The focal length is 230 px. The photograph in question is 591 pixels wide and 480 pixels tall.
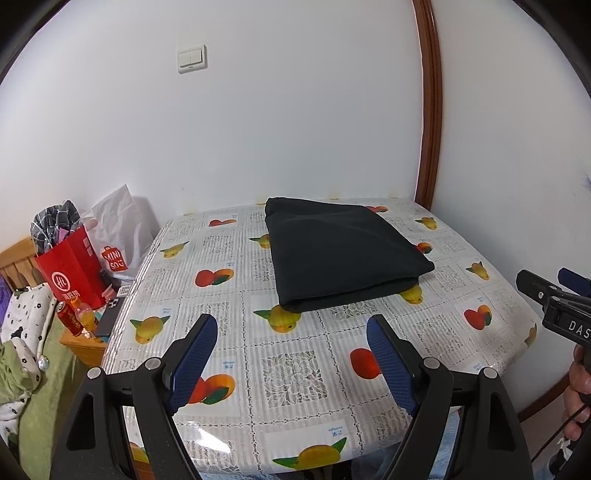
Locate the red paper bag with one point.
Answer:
(74, 270)

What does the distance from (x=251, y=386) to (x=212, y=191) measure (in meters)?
0.603

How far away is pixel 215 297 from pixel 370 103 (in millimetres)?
726

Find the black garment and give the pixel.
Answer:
[344,251]

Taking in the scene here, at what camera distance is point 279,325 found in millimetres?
343

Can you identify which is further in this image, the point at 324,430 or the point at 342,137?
the point at 342,137

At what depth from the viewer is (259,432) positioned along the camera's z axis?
7.82 inches

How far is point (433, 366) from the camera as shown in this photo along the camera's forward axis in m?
0.067

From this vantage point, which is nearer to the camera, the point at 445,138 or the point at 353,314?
the point at 353,314

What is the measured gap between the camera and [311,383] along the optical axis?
25.8cm

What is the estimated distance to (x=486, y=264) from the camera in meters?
0.434

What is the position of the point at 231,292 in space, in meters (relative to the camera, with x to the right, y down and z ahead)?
(-0.110, 0.071, 0.404)

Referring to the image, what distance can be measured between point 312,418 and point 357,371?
0.298ft

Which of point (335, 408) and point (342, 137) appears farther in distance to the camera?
point (342, 137)

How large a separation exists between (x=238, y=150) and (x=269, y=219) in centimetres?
25.4

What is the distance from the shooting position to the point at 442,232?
567 mm

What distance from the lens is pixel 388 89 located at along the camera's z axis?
56.3cm

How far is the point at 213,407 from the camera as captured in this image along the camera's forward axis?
22.4 centimetres

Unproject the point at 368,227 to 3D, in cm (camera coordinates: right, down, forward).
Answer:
(16.9, -5.8, 47.3)

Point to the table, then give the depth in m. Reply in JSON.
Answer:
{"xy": [296, 436], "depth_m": 0.195}
